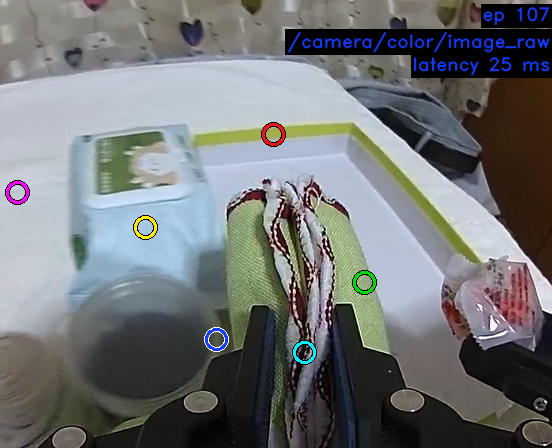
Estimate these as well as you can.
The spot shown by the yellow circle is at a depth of 0.220 m.
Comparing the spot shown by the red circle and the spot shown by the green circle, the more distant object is the spot shown by the red circle.
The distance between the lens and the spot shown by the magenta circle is 0.318 m.
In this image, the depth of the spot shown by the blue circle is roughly 0.178 m.
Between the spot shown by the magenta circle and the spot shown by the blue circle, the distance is 0.250 m.
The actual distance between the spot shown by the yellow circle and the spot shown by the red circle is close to 0.180 m.
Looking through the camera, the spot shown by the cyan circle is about 0.107 m away.
